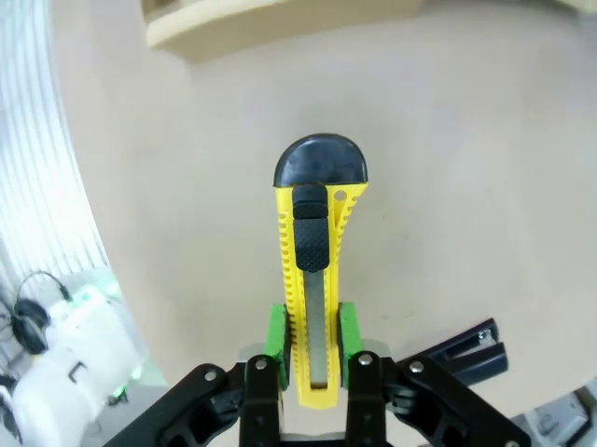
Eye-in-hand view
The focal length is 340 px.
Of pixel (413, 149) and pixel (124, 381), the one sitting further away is pixel (124, 381).
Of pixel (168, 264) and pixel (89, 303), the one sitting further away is pixel (89, 303).
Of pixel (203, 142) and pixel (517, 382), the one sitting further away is pixel (517, 382).
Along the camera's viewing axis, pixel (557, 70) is 219 millimetres out.
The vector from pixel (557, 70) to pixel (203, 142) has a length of 334 millimetres.
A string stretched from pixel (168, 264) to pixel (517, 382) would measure 425 millimetres.
